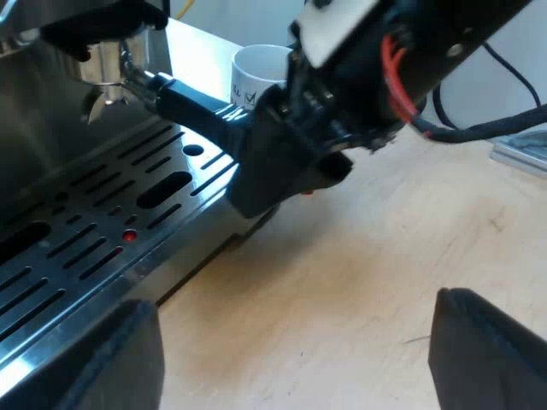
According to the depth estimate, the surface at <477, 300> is 108 mm from the camera.
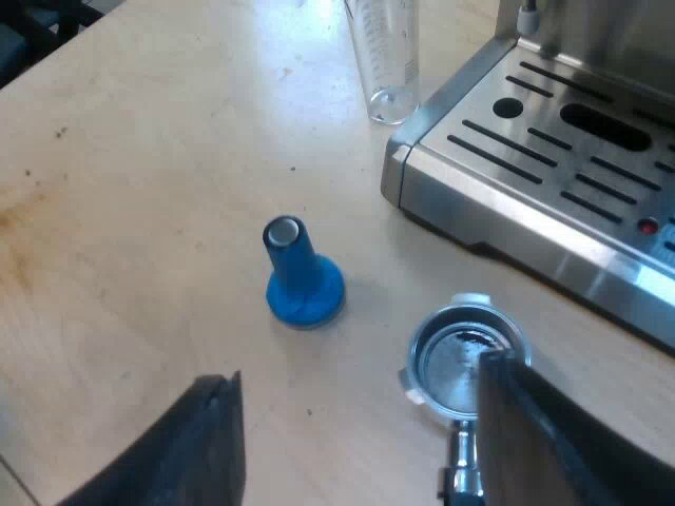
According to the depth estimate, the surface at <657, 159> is 369 mm from the camera.
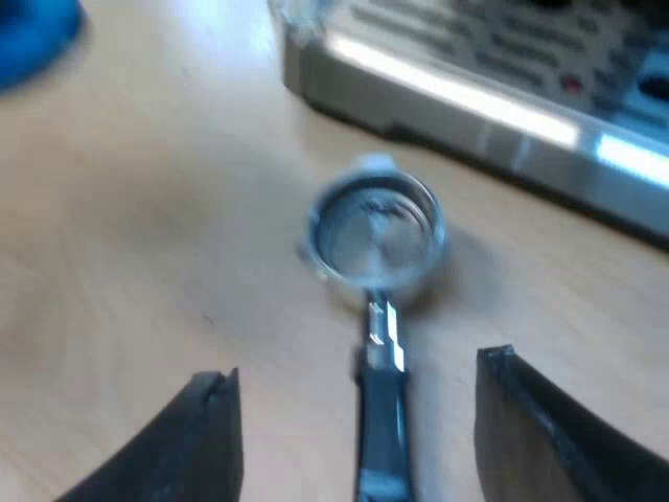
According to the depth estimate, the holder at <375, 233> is 289 mm from the camera.
